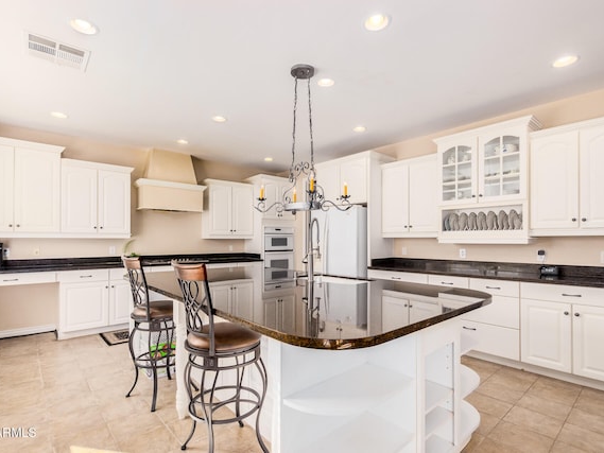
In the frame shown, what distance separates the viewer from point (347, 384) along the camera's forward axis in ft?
5.25

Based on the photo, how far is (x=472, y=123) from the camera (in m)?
3.93

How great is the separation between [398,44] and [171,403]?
3148 mm

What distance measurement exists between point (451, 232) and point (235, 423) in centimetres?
299

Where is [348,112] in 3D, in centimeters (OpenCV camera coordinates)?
(51, -125, 363)

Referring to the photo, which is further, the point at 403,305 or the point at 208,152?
the point at 208,152

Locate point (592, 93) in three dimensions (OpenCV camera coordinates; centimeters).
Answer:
(275, -125, 313)

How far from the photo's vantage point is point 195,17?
6.76 ft

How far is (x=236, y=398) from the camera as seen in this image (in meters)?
1.95

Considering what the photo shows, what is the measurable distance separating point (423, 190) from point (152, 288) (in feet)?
10.8

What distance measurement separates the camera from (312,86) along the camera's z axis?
9.81 ft

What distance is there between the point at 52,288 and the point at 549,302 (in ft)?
19.0

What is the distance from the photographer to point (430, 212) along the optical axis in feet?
13.4

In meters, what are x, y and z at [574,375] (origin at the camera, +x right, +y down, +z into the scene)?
(2.36, 1.29, 2.87)

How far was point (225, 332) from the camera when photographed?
199cm

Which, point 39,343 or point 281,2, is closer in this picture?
point 281,2

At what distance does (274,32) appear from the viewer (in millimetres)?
2206

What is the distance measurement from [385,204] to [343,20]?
9.21 feet

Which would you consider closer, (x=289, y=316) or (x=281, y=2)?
(x=289, y=316)

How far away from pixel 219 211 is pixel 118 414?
3.64 meters

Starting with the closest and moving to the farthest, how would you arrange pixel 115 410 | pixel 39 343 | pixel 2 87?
pixel 115 410, pixel 2 87, pixel 39 343

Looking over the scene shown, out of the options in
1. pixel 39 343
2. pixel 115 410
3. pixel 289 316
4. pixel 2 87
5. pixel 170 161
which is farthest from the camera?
pixel 170 161

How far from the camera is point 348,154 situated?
5367 mm
